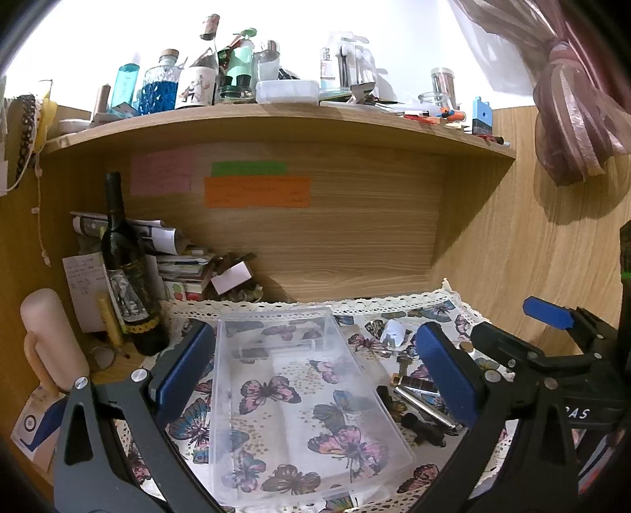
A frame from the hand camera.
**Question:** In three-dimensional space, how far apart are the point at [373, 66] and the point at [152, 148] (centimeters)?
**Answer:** Approx. 45.2 cm

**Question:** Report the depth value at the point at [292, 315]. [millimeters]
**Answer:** Approx. 337 mm

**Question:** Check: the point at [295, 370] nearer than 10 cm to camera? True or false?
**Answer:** False

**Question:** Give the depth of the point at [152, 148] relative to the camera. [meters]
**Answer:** Approx. 0.347 m

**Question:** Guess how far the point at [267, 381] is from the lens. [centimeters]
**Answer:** Approx. 29.2 cm

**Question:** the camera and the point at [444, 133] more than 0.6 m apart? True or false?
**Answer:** False

